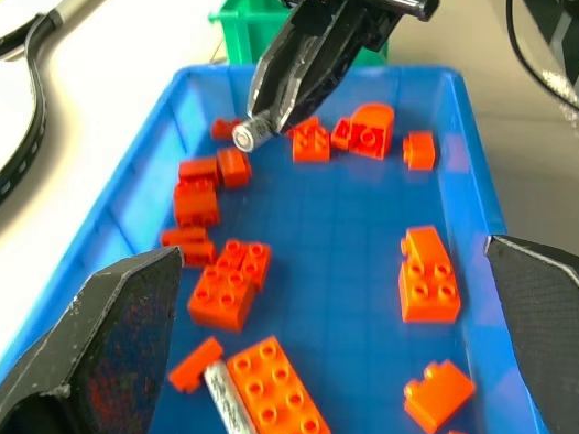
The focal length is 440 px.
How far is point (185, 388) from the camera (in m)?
0.227
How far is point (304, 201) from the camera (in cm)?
32.3
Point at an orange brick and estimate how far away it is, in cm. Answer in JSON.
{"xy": [280, 395], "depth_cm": 21.9}
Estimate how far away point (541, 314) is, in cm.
7.9
